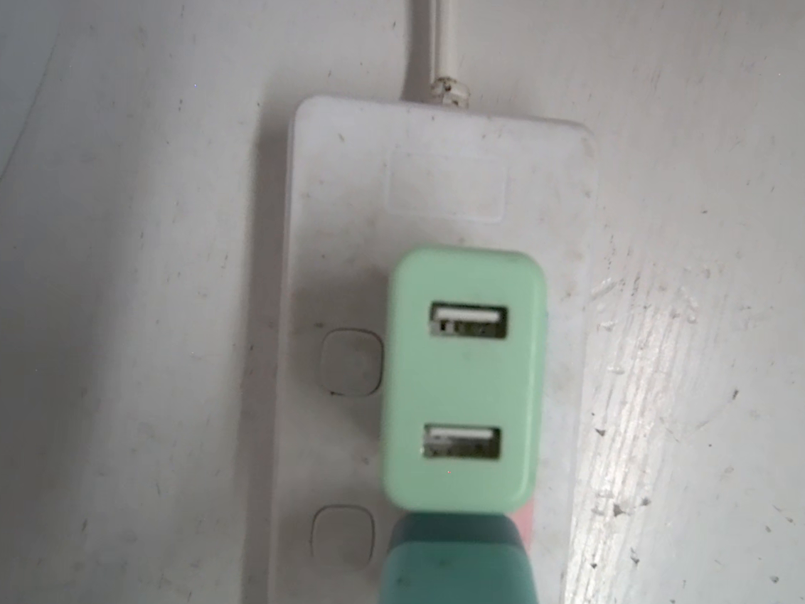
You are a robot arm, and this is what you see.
How wide is the green adapter at (468, 299) from the gripper's point of view in mm?
=> Around 25 mm
What distance is the green adapter at (468, 299) from the camera at in mm?
=> Around 76 mm
